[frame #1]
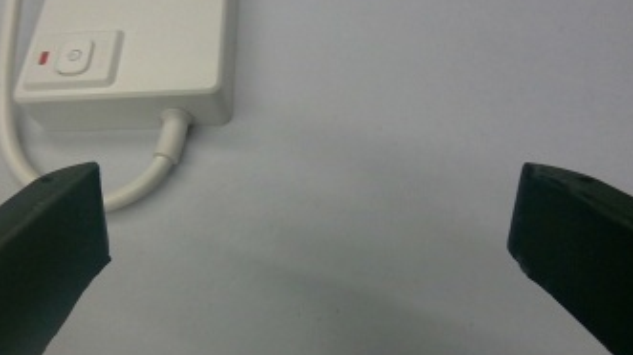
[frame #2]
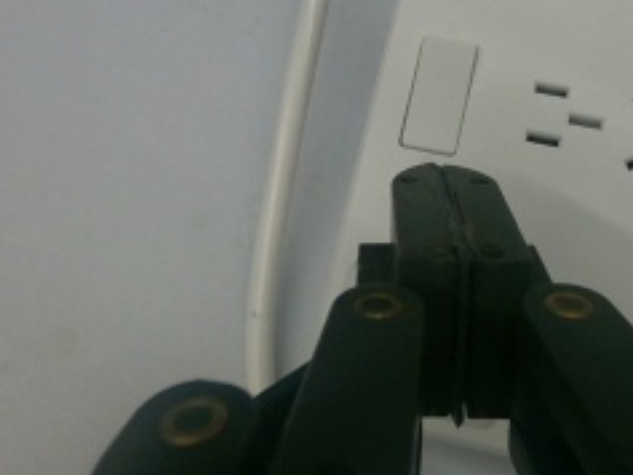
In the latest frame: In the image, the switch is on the right.
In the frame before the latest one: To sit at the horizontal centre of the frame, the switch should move right.
